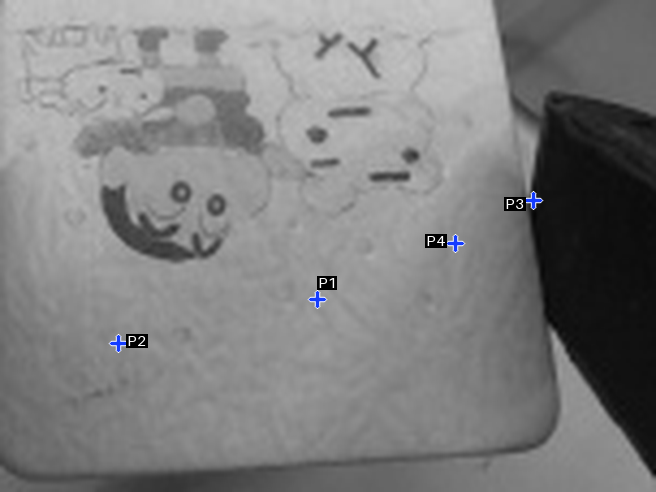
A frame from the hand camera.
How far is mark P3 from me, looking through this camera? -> 10 centimetres
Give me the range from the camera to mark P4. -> 10 centimetres
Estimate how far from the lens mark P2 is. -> 9 centimetres
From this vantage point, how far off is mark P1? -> 10 centimetres
